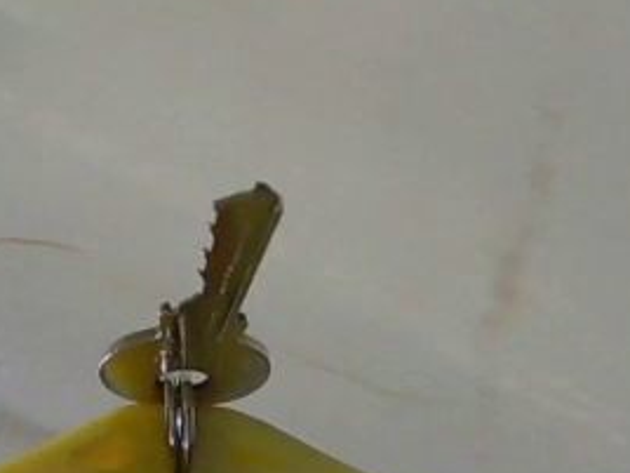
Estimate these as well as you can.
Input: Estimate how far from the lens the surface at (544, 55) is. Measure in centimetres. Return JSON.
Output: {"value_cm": 14.1}
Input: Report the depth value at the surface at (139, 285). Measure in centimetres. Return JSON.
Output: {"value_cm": 16.9}
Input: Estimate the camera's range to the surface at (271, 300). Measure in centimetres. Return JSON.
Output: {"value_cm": 16.4}
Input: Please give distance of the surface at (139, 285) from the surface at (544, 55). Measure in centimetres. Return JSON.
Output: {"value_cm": 8.0}
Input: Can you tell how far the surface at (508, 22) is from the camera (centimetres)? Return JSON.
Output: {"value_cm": 14.1}
